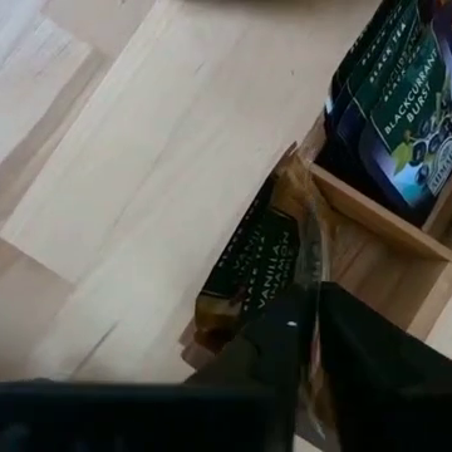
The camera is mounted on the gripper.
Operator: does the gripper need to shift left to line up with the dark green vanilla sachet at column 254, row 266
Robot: Yes
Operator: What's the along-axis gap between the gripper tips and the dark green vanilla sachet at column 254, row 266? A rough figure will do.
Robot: The forward distance from the fingertips along the tool axis to the dark green vanilla sachet at column 254, row 266 is 2 cm.
